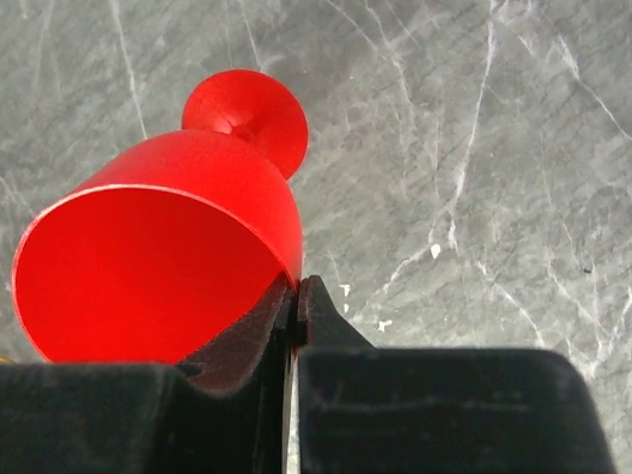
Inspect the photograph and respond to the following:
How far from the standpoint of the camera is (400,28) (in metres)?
0.338

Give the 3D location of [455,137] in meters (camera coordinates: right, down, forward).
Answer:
(0.102, -0.073, 0.341)

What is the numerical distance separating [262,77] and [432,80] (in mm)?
142

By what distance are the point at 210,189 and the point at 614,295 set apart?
322 mm

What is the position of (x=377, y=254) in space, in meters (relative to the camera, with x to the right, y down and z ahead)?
(0.048, 0.014, 0.372)

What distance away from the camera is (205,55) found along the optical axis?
1.249 feet

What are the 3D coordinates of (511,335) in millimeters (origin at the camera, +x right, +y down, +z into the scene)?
(148, 75, 356)

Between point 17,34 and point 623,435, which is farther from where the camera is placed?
point 17,34

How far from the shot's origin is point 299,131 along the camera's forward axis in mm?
269

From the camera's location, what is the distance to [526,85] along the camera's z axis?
0.323 meters

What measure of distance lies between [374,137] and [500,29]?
4.50 inches

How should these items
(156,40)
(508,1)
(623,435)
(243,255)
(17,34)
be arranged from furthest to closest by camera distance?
(17,34) → (156,40) → (623,435) → (508,1) → (243,255)

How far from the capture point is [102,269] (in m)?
0.161

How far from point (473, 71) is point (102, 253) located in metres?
0.279

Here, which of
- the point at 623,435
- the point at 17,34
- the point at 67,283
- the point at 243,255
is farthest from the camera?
the point at 17,34

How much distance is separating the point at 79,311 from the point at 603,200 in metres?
0.328

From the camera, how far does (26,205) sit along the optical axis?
1.495 ft

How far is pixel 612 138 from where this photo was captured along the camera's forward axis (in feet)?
1.032

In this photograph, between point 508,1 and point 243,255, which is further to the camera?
point 508,1

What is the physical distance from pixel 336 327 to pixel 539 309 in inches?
11.78

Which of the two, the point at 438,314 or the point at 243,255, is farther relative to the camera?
the point at 438,314

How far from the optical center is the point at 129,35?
0.395 metres

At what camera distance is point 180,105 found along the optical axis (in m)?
0.395
